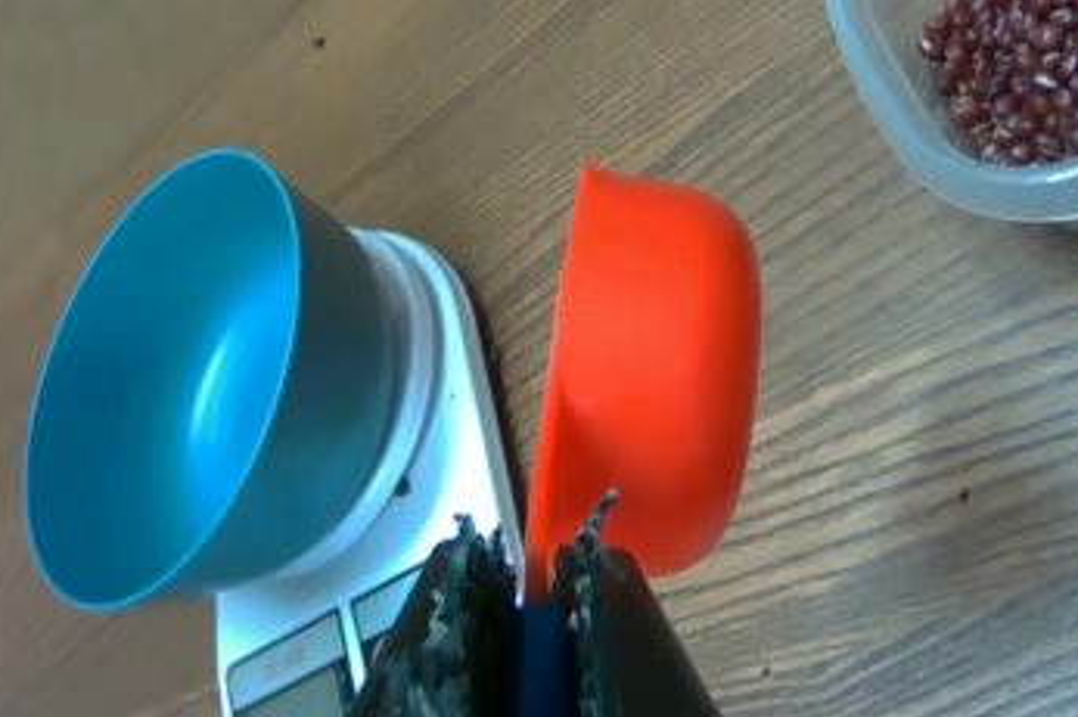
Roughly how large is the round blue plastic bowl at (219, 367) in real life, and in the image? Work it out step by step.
True span ~ 15.8 cm
Edges: (83, 606), (324, 215)
Apparent span = sqrt((324 - 83)**2 + (606 - 215)**2) = 459 px
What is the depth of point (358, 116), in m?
0.53
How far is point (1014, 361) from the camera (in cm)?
27.9
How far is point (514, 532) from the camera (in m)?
0.35
